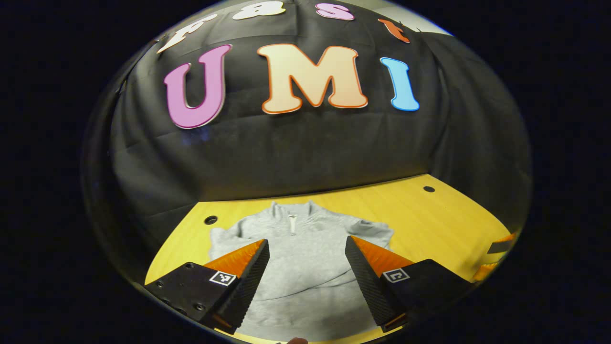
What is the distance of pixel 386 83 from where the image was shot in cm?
42.0

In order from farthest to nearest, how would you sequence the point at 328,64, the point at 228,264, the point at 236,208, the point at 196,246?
the point at 236,208 > the point at 328,64 > the point at 196,246 > the point at 228,264

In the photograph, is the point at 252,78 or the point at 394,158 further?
the point at 394,158

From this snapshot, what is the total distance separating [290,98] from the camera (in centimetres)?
40.9

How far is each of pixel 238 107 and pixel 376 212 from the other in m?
0.548

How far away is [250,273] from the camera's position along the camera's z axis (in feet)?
0.266

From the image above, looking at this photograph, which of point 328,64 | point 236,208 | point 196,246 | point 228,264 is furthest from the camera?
point 236,208

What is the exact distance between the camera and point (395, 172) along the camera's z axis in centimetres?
57.1

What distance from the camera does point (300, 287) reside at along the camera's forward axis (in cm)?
20.1

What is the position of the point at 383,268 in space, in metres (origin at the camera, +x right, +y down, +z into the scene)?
(0.053, 0.072, 0.075)

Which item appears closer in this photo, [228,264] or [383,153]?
[228,264]

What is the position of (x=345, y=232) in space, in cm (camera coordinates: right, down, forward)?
(9.1, 15.0, 31.3)

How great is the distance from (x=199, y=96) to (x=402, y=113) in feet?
2.394

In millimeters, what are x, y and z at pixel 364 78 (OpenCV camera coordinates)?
(209, -383, 407)

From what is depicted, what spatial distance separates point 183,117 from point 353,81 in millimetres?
584

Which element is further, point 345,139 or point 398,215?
point 345,139

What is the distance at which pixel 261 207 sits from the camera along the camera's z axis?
1.600ft

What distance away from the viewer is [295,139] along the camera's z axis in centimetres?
47.4

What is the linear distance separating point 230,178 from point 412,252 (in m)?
0.602

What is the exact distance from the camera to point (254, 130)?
1.426ft

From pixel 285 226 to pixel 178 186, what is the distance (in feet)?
1.510

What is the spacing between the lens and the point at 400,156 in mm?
539

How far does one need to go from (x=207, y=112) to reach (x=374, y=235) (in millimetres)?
564
